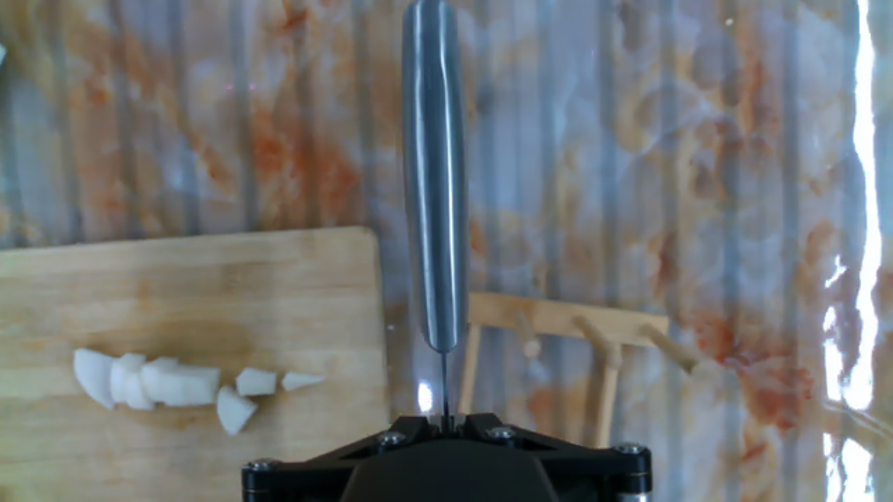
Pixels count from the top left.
### If this image loads line by line from the bottom up, which of the white radish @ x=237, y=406 or the grey handle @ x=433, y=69 appears on screen first?
(a) the white radish
(b) the grey handle
a

### A rangefinder aimed at the grey handle accidentally measured the white radish instead. Is the resulting reading for the grey handle too high or too low?
(a) too low
(b) too high
b

### If this photo were rotated 180 degrees, would the white radish end up left of centre?
(a) yes
(b) no
b

### Assuming they are the same real size, which would fill more of this camera's frame, the white radish or the grey handle?
(a) the white radish
(b) the grey handle
b

### Would light from a torch held at the white radish have to travel right or left across the picture to reach the grey handle?
(a) right
(b) left
a

